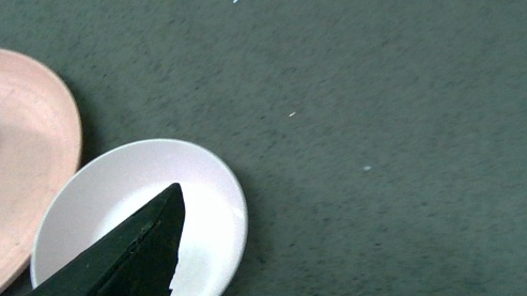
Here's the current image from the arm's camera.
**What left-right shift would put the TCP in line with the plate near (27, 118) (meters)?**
Looks like 0.240 m to the left.

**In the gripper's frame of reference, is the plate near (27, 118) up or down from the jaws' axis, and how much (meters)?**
Shift 0.113 m down.

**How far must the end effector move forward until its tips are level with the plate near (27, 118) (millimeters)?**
209 mm ahead.

